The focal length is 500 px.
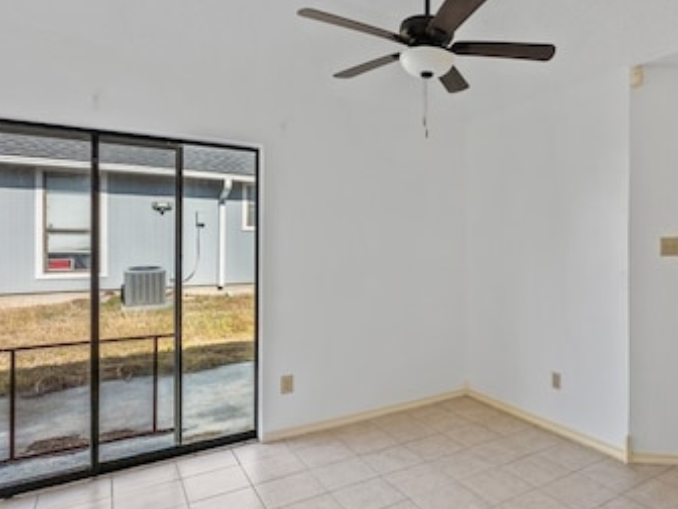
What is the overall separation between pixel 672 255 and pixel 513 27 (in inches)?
69.3

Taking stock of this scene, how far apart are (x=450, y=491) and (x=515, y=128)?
8.97 feet

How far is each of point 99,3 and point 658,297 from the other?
11.8ft

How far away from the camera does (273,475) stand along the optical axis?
10.4ft

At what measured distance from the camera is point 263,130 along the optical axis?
3670 millimetres

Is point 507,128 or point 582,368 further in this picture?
point 507,128

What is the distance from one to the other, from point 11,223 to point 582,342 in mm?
3557

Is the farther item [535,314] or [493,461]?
[535,314]

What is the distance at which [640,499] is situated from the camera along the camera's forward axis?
7.84 feet

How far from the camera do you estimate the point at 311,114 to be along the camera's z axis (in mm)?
3794

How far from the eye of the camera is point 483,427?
3.63 meters

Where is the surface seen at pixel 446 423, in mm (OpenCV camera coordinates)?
(871, 1309, 3785)

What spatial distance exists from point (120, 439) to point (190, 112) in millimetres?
2120

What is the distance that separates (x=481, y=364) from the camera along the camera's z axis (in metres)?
4.26

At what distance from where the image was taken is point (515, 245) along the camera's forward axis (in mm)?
3878

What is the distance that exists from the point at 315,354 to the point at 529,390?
1681 millimetres

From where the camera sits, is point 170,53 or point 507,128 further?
point 507,128

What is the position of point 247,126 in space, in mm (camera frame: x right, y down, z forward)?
(-559, -874, 3630)

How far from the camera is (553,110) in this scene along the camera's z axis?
11.3 feet

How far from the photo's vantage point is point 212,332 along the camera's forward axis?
3821 mm

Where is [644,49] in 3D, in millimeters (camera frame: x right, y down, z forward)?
(1826, -1229, 2619)
